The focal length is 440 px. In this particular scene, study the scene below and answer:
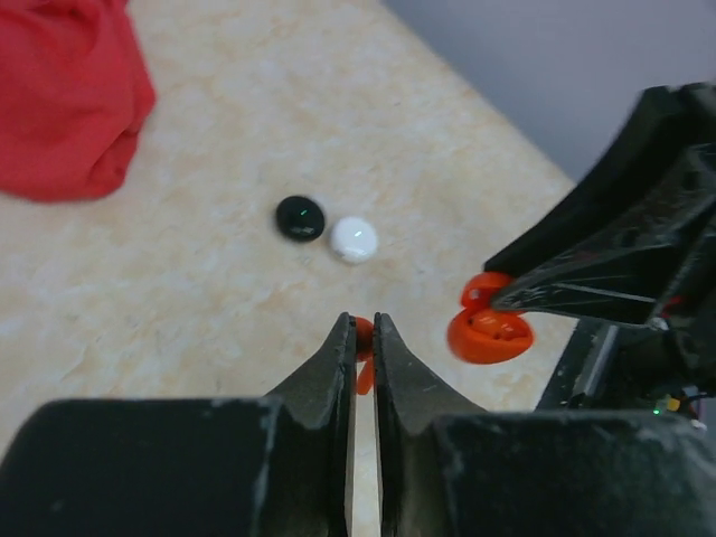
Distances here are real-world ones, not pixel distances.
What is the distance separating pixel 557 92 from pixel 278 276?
55.2cm

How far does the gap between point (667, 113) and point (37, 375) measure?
1.257 ft

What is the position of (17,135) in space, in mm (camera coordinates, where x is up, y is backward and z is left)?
(99, -322, 258)

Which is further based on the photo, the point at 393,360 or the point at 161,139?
the point at 161,139

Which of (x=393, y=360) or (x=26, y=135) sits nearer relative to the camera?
(x=393, y=360)

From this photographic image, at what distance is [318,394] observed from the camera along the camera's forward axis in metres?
0.081

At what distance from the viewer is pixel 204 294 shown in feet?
1.180

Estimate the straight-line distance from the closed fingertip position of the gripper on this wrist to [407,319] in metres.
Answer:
0.285

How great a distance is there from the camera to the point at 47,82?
31.9 centimetres

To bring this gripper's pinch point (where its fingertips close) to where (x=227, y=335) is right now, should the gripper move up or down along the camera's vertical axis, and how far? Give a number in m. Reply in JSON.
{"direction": "down", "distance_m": 0.034}

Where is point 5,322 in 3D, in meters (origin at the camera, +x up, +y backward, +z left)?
(-0.037, -0.295, 0.245)

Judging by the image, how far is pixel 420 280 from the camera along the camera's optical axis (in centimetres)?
45.9

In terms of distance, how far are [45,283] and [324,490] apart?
1.120 ft

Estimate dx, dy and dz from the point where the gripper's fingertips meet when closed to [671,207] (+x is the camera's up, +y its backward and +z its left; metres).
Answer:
(0.043, -0.017, -0.117)

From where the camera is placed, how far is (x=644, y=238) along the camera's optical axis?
0.176m

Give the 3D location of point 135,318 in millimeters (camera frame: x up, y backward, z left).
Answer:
(-37, -330, 173)

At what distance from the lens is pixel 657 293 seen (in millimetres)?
202

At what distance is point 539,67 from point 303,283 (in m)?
0.536

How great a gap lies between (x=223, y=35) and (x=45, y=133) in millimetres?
268

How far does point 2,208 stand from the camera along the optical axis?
328 millimetres

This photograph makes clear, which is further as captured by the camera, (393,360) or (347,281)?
(347,281)

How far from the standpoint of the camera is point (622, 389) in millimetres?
491

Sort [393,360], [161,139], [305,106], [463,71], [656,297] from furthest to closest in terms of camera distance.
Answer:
1. [463,71]
2. [305,106]
3. [161,139]
4. [656,297]
5. [393,360]

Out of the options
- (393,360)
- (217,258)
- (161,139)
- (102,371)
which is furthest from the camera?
(161,139)

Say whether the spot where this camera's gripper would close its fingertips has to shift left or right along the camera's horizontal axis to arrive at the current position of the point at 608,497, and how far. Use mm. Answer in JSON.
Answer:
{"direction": "right", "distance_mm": 16}

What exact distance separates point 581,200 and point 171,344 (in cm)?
29.3

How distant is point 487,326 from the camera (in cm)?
23.0
